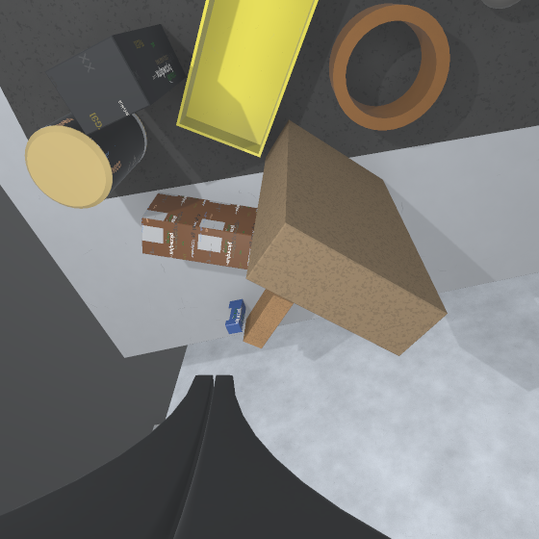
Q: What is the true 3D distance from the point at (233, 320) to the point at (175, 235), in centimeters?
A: 14.8
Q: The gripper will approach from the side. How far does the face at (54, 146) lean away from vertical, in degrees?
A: 90
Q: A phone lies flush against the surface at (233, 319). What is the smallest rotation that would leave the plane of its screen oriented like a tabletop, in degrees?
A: 89
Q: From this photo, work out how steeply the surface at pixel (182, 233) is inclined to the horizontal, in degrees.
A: 0
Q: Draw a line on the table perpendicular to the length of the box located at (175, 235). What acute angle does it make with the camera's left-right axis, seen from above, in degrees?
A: 85
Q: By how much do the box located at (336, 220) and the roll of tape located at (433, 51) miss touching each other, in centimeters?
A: 4.0
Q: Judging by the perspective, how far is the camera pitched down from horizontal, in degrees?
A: 56
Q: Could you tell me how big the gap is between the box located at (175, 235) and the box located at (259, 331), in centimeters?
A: 4.6
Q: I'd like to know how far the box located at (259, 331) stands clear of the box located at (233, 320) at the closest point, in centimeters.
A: 0.9
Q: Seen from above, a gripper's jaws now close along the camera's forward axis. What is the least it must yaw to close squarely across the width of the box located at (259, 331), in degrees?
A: 63
